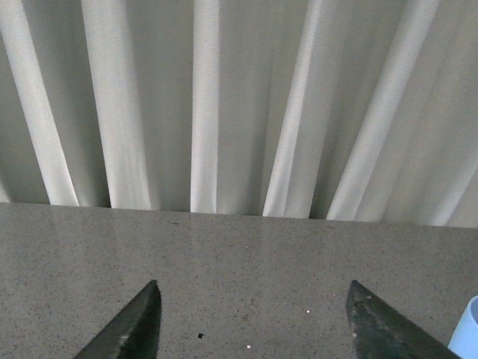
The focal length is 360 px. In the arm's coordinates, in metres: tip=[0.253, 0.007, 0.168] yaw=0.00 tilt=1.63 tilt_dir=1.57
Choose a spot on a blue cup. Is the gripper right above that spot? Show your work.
Blue cup: pixel (475, 341)
Going straight down, the gripper lands: below the picture
Offset right in the picture ~ 0.230 m
Offset up in the picture ~ 0.148 m
Picture right, in the arm's axes = (cos(yaw), sin(yaw)) = (cos(0.00), sin(0.00)) = (1.000, 0.000)
Picture up, in the arm's axes = (-sin(yaw), cos(yaw)) = (0.000, 1.000)
Move = offset right * picture right + offset up * picture up = 0.230 * (1.000, 0.000) + 0.148 * (0.000, 1.000) = (0.230, 0.148) m
Target = tip + move = (0.253, 0.007) + (0.230, 0.148) = (0.483, 0.155) m
Distance to move = sqrt(0.230**2 + 0.148**2) = 0.274 m
Lined up (within 0.02 m)? 0.274 >= 0.02, so no
